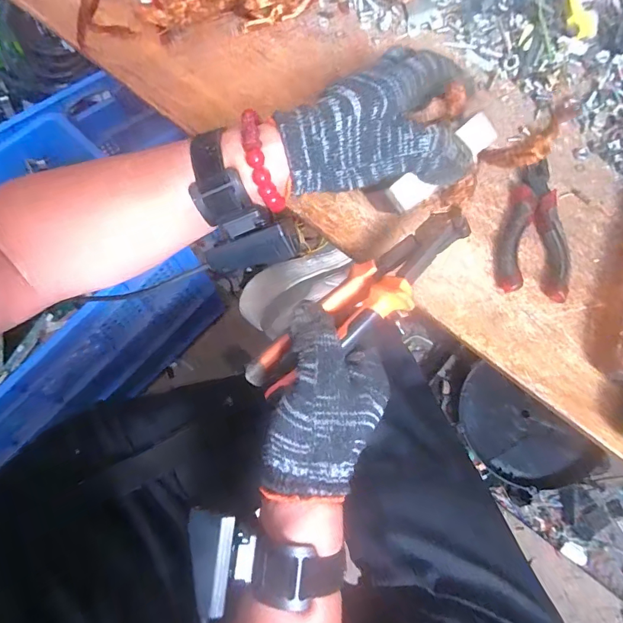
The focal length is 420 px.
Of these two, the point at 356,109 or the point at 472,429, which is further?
the point at 472,429

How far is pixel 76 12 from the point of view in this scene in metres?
0.426

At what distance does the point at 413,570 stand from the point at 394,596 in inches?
0.95

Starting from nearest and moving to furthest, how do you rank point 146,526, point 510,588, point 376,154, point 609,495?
point 376,154
point 510,588
point 146,526
point 609,495

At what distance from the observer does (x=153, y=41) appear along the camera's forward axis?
41.2cm

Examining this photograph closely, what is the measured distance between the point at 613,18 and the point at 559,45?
0.247 ft

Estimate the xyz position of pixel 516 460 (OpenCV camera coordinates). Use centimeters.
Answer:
(47.2, 34.3, 95.5)

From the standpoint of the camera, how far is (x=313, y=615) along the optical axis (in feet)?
0.794

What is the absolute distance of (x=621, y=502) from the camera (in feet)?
3.163

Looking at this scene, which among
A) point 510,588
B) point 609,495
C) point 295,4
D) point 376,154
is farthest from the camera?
point 609,495

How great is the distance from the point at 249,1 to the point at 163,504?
463 millimetres

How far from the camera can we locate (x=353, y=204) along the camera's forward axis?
36.3 cm

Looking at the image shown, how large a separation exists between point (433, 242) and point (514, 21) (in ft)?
0.930

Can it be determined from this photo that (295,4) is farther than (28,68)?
No

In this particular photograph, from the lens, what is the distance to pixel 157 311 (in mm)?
823

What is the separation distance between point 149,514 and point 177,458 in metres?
0.052

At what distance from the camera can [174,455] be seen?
39.7 cm

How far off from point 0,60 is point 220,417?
118.0cm

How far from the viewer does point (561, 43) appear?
0.401 metres

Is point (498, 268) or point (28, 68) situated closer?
point (498, 268)

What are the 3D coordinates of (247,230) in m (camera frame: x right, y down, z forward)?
(-0.048, -0.061, 0.311)

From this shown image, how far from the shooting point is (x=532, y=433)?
0.961m

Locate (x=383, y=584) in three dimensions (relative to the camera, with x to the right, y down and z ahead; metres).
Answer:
(0.057, 0.217, 0.330)
